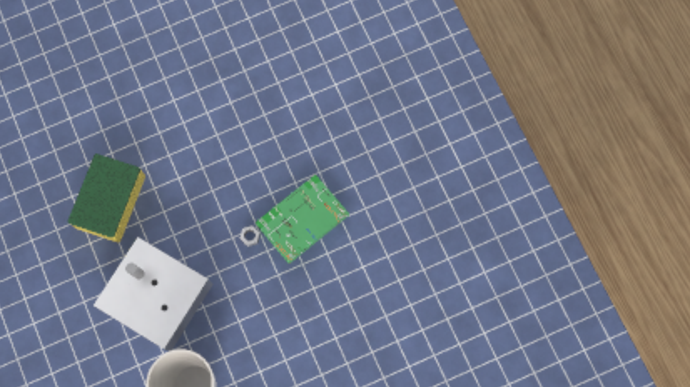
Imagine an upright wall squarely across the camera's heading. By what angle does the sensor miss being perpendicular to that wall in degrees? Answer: about 15°
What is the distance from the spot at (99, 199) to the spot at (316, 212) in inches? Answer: about 12.3 inches
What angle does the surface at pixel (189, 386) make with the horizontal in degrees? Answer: about 0°
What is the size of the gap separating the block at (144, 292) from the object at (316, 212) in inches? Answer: about 4.1 inches
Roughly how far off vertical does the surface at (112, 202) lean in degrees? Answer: about 90°
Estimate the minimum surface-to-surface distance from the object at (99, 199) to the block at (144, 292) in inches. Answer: about 1.3 inches
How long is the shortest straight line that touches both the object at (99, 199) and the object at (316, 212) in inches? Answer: about 7.1 inches
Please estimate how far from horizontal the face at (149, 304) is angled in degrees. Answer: about 0°
